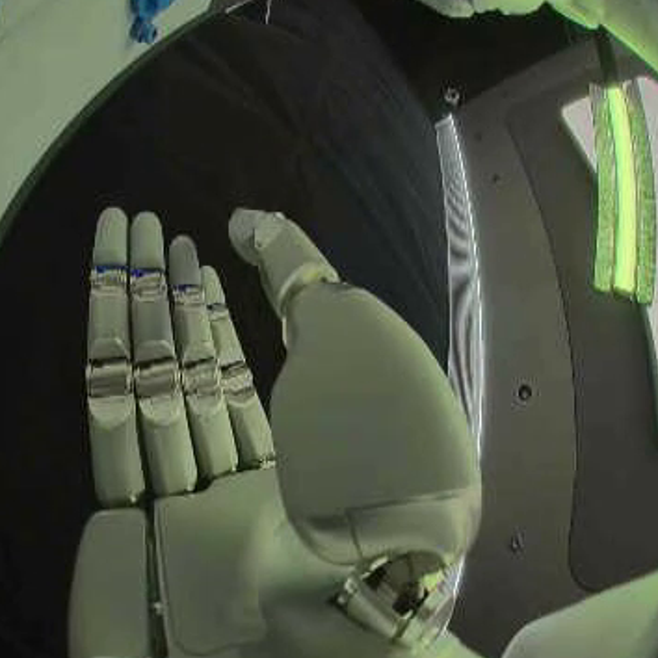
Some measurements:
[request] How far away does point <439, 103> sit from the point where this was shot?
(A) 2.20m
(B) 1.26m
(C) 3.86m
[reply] A
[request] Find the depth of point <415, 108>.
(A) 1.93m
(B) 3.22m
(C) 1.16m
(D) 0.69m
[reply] A
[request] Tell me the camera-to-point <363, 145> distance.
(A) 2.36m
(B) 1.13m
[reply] B
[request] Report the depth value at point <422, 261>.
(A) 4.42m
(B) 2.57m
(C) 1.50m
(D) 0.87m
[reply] C
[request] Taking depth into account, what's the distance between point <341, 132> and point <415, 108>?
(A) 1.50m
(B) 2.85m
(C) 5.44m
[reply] A
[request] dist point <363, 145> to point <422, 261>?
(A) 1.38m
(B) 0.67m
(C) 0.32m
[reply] B
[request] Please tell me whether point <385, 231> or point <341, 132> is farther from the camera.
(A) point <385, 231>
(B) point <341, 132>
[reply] A
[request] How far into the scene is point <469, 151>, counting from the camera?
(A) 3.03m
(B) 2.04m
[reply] B
